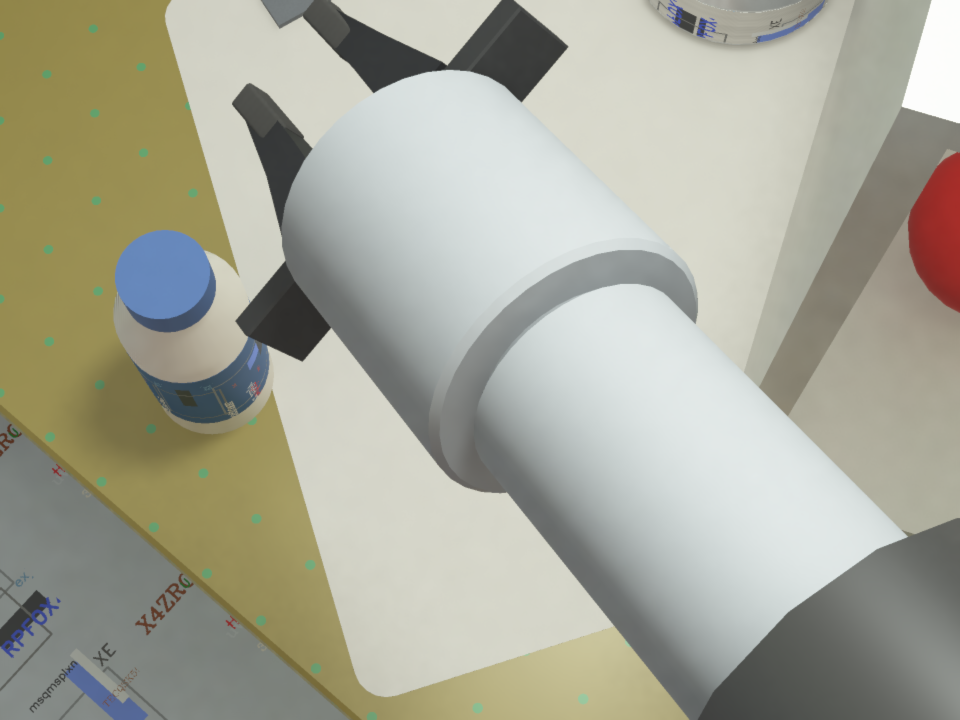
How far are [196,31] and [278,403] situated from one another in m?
0.160

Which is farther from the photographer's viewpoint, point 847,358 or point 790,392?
point 847,358

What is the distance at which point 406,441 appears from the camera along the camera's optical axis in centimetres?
64.4

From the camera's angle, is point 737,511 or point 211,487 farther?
point 211,487

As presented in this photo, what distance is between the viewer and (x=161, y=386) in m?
0.593

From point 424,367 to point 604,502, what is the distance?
0.145 ft

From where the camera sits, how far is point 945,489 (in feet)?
2.051

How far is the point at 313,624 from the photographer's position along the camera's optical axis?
62.4 cm

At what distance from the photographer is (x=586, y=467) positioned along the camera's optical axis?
0.923ft

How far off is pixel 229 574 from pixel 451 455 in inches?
13.15

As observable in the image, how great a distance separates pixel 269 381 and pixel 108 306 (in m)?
0.072

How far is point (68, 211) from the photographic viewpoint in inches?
26.50

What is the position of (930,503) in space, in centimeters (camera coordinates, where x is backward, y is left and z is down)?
(-62.4, -16.1, 5.1)

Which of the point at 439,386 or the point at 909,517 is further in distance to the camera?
the point at 909,517

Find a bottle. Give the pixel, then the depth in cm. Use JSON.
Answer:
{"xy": [190, 333], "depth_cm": 56.1}

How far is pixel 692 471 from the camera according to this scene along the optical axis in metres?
0.271

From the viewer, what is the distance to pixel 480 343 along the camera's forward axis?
297mm

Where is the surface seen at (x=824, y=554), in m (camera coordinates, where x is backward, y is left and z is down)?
(-0.258, -0.051, 0.029)
